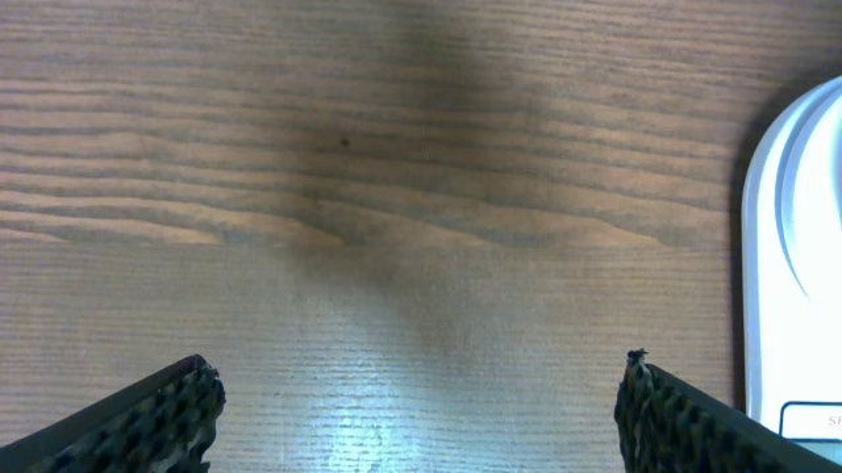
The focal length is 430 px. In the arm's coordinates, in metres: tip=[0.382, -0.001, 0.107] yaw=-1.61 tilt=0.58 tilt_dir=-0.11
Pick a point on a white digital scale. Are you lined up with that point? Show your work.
White digital scale: at (793, 181)
Where the gripper would land: (409, 333)
Error right in the picture ≈ 0.174 m
Error up in the picture ≈ 0.073 m
Picture right, in the arm's axes = (cos(yaw), sin(yaw)) = (cos(-1.61), sin(-1.61)) = (-0.039, -0.999)
Picture up, in the arm's axes = (-sin(yaw), cos(yaw)) = (0.999, -0.039)
Move = error right * picture right + error up * picture up = 0.174 * (-0.039, -0.999) + 0.073 * (0.999, -0.039) = (0.066, -0.177) m
Goal = tip + move = (0.382, -0.001) + (0.066, -0.177) = (0.448, -0.178) m
Length of the move = sqrt(0.066^2 + (-0.177)^2) = 0.189 m
Lined up (within 0.02 m)? 0.189 >= 0.02, so no
